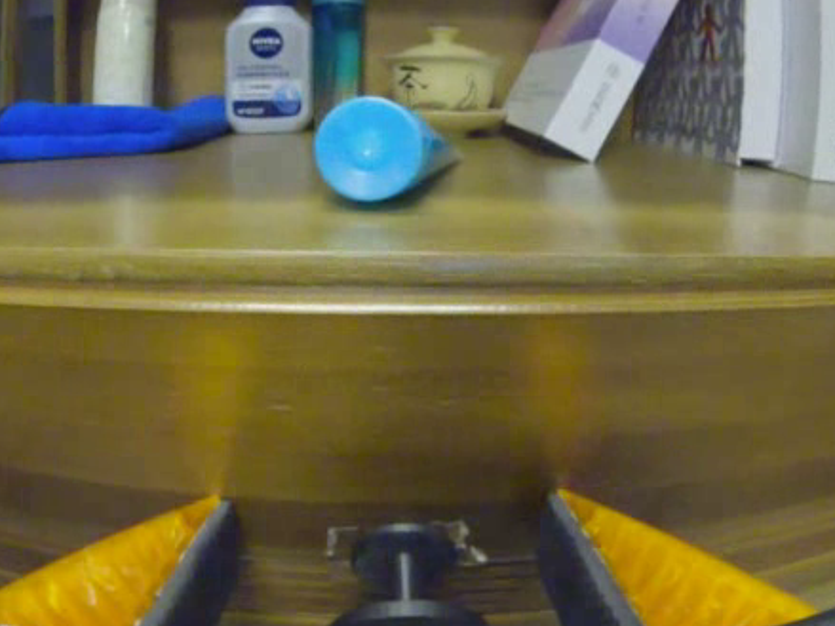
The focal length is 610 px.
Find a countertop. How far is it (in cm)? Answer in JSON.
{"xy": [388, 240], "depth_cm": 13.5}
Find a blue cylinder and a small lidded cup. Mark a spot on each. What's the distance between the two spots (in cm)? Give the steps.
Blue cylinder: at (379, 147), depth ≈ 15.9 cm
Small lidded cup: at (442, 73), depth ≈ 36.5 cm
Offset in the image plane ≈ 10.7 cm
Depth offset = 36.5 − 15.9 = 20.6 cm
Straight-line distance = √(offset in the image plane² + depth offset²) = √(10.7² + 20.6²) = 23.2 cm
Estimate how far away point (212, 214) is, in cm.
15.9
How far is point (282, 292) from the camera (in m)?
0.12
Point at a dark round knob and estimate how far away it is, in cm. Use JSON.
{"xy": [406, 611], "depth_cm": 9.8}
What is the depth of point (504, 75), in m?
0.45
